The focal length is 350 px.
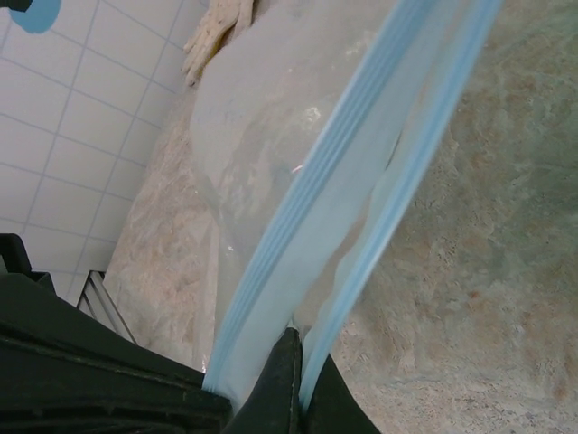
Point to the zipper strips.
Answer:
(335, 136)

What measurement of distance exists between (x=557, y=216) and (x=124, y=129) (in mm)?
588

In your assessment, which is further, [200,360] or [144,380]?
[200,360]

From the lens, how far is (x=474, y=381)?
0.596 feet

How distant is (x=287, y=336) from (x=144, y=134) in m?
0.594

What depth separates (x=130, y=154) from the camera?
23.25 inches

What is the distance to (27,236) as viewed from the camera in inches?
20.84

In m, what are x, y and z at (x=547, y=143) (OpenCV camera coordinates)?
(0.136, -0.039, 0.186)

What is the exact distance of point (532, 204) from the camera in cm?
18.4

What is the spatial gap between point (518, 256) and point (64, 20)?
606mm

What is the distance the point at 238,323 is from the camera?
10.0 centimetres

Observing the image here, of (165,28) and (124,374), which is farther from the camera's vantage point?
(165,28)

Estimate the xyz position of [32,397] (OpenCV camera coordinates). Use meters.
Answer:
(-0.060, 0.041, 0.080)

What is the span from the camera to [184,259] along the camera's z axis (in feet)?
1.344

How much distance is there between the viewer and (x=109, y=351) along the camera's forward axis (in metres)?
0.097

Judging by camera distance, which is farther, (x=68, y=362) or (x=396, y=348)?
(x=396, y=348)

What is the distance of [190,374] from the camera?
10.1 cm

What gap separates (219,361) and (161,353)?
339 millimetres
